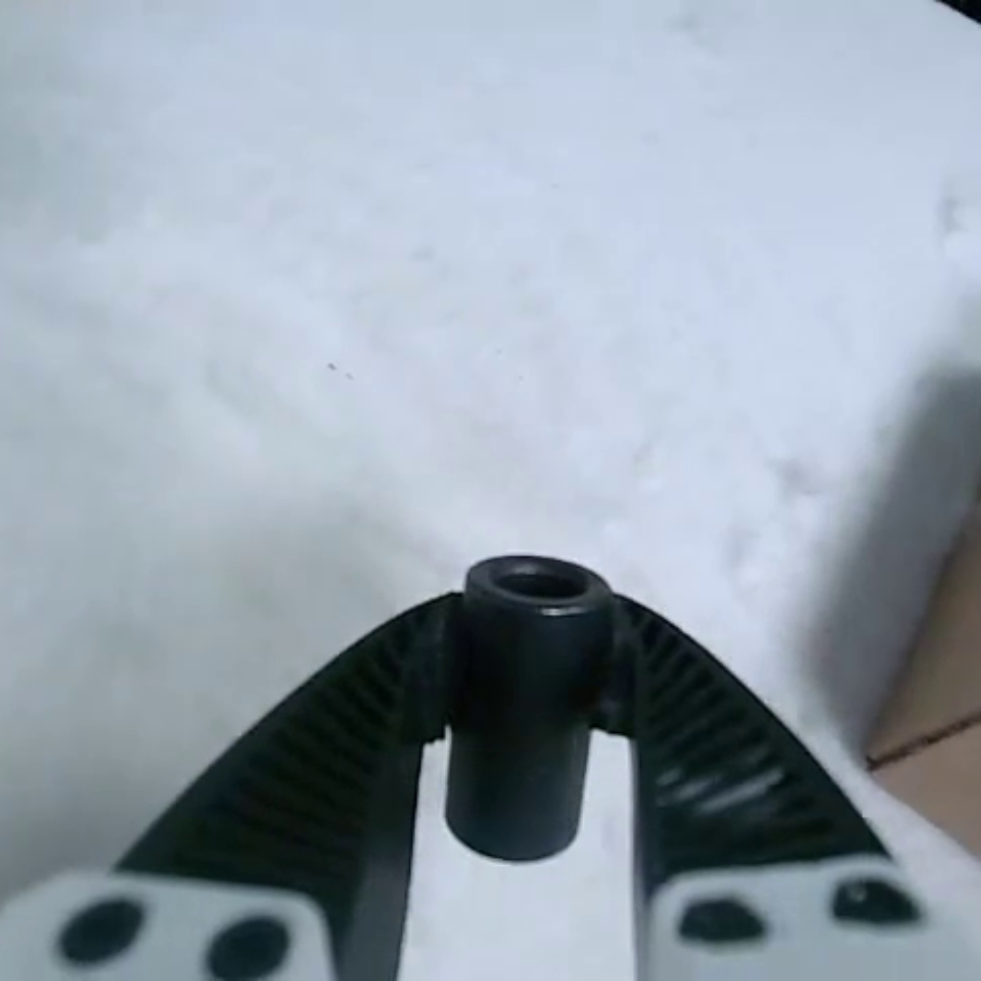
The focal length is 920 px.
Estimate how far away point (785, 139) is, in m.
0.31
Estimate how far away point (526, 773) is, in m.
0.12
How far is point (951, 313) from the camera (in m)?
0.29
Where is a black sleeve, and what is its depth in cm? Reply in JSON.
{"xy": [526, 706], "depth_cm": 12.0}
